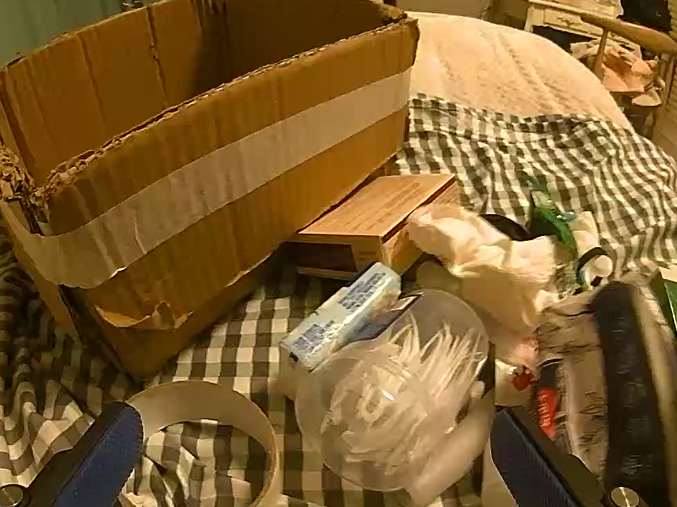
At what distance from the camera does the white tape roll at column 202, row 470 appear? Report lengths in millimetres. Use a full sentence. The white tape roll at column 202, row 470 lies at roughly 187 millimetres from the camera.
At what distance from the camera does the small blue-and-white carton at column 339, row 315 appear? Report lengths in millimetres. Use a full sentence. Relative to the camera, the small blue-and-white carton at column 339, row 315 sits at a depth of 196 millimetres.
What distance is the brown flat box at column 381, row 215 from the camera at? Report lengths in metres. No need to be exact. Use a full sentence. Looking through the camera, the brown flat box at column 381, row 215 is about 0.25 metres away.
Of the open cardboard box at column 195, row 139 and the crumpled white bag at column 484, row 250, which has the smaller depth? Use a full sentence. Comparing the open cardboard box at column 195, row 139 and the crumpled white bag at column 484, row 250, the smaller distance from the camera belongs to the open cardboard box.
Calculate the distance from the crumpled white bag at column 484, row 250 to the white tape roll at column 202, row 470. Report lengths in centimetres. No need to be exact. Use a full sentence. distance from the crumpled white bag at column 484, row 250 to the white tape roll at column 202, row 470 is roughly 18 centimetres
